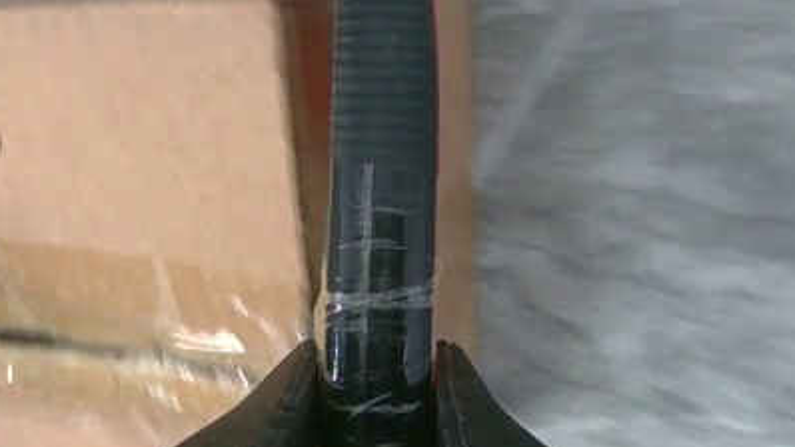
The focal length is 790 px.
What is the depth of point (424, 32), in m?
0.121
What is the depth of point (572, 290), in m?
0.246
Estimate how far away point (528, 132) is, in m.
0.231
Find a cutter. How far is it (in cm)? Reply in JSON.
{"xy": [380, 190], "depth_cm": 11.8}
